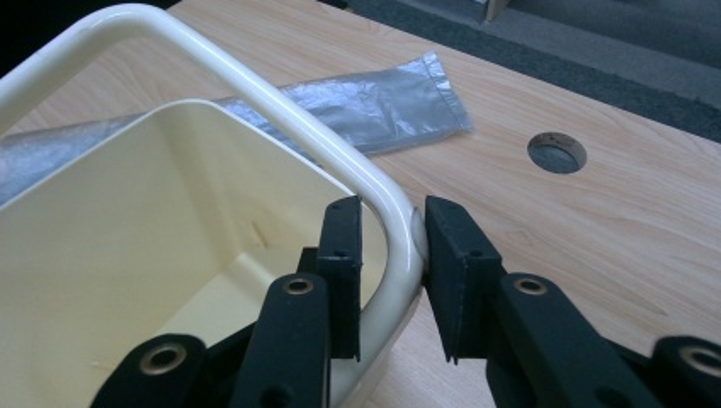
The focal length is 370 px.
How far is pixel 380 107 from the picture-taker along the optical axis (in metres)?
0.365

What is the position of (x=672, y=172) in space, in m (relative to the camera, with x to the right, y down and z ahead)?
(0.262, -0.026, 0.307)

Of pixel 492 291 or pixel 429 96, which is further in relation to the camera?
pixel 429 96

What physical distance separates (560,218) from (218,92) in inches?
14.53

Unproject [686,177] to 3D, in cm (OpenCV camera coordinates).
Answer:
(27.0, -2.1, 30.3)

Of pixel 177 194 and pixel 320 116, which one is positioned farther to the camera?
pixel 320 116

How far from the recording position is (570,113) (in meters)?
0.354

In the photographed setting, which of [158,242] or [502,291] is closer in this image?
[502,291]

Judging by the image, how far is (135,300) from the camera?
23.3cm

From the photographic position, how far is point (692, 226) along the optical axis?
0.915 feet

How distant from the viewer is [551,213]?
29.6cm

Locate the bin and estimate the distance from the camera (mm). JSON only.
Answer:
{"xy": [147, 215], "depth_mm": 219}

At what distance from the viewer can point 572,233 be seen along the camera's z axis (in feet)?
0.933

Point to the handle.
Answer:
(257, 94)

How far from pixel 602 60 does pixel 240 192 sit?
4.771 feet

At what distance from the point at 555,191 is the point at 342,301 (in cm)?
28.7

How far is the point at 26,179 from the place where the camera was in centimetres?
36.4

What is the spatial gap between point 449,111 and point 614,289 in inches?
7.88

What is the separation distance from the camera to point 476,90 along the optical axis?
0.382 metres
